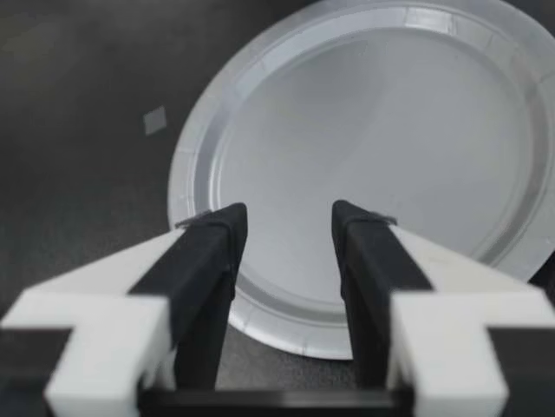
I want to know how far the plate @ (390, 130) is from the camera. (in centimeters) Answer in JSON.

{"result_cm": 34.5}

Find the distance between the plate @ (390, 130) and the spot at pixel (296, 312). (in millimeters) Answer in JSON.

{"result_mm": 128}

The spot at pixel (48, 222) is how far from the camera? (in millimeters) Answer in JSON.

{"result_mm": 423}

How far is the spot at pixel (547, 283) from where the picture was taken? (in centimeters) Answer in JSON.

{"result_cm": 27.6}

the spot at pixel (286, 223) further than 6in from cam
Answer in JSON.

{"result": true}

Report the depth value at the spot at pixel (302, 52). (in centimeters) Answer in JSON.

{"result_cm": 40.2}

